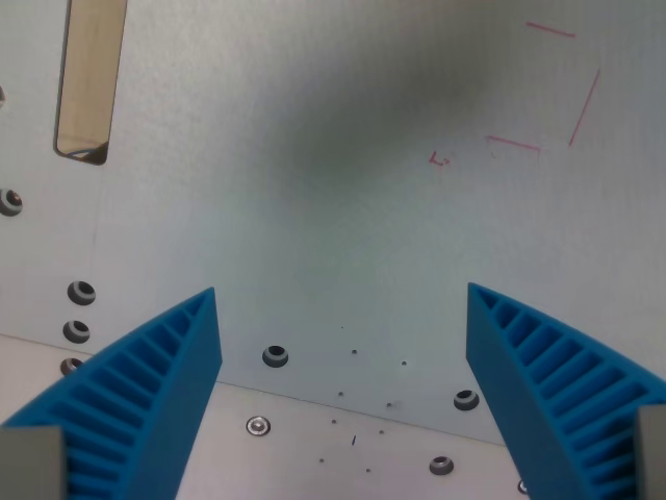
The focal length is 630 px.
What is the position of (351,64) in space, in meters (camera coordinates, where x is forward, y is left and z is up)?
(0.364, -0.008, 0.111)

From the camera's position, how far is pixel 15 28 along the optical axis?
35.8 cm

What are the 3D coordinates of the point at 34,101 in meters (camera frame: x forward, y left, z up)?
(0.374, 0.178, 0.091)

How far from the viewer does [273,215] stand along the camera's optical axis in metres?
0.401

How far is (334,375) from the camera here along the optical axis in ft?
1.468

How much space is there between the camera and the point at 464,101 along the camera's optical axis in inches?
14.69

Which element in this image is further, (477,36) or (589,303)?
(589,303)

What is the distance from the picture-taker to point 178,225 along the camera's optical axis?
404 millimetres

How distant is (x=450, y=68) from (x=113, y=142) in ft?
0.672

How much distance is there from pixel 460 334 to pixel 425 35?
19.8 cm

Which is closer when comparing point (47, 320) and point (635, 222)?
point (635, 222)

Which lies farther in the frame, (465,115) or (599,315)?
(599,315)

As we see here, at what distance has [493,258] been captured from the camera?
16.26 inches

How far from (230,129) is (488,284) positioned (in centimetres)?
19.5

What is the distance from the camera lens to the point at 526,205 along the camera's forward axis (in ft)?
1.310

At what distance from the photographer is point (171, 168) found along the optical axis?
15.31 inches

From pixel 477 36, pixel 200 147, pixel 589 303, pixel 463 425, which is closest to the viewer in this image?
pixel 477 36

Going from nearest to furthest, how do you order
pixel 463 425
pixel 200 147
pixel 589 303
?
1. pixel 200 147
2. pixel 589 303
3. pixel 463 425

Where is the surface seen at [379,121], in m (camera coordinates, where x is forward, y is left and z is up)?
(0.378, -0.026, 0.081)

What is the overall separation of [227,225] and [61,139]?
0.362 feet

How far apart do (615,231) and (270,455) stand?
28.9 centimetres

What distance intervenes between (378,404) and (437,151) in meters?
0.189

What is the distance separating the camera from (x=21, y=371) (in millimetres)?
447
